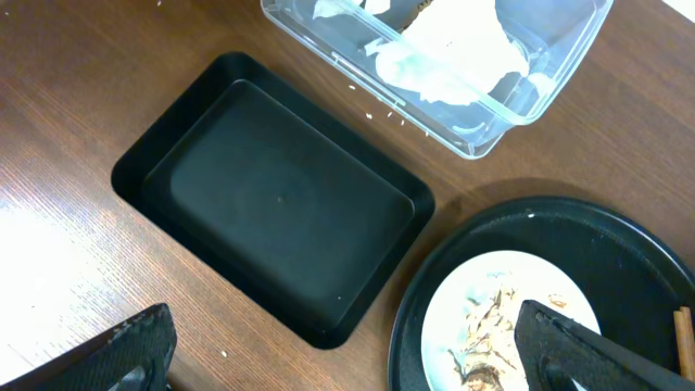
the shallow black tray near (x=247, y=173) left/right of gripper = left
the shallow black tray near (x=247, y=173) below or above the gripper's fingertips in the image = above
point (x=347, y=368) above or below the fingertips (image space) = below
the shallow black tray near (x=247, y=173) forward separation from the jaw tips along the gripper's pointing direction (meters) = 0.279
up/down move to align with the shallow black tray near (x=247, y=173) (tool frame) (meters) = 0.072 down
